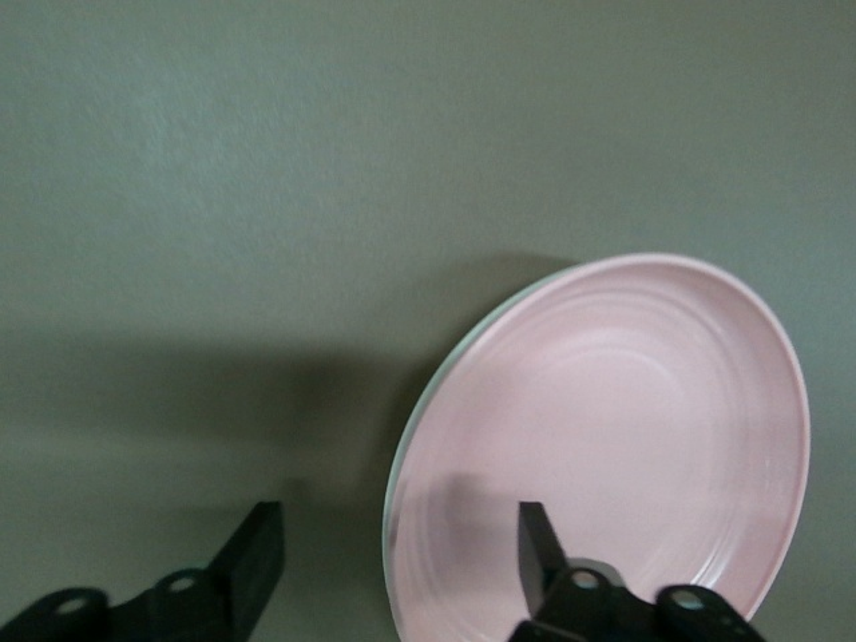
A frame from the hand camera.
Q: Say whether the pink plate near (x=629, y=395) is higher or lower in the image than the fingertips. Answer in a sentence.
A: In the image, the pink plate near (x=629, y=395) appears higher than the fingertips.
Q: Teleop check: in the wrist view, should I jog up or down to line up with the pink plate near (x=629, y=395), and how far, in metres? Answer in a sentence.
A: The up/down offset of the pink plate from the tool axis, in the gripper's frame, is 0.027 m up.
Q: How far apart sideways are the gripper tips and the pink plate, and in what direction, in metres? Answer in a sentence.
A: For the fingers to line up with the pink plate, the hand should shift 0.097 m to the right.
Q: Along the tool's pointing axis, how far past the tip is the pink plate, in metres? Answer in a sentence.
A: Measured along the approach axis, the fingertips are short of the pink plate by 0.066 m.
